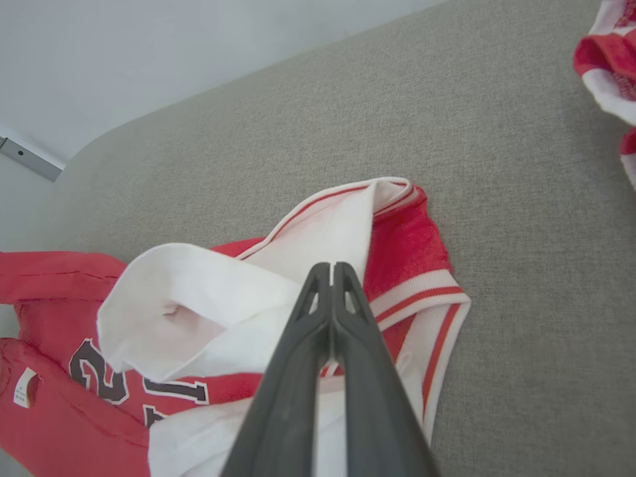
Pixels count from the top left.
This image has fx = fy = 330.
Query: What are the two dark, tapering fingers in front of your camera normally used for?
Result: Gripping and picking up objects.
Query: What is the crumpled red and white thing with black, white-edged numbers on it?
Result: A sports jersey.
Query: From where the camera is, is the point at (87, 238) the more distant one compared to the spot near (232, 299)?
Result: Yes
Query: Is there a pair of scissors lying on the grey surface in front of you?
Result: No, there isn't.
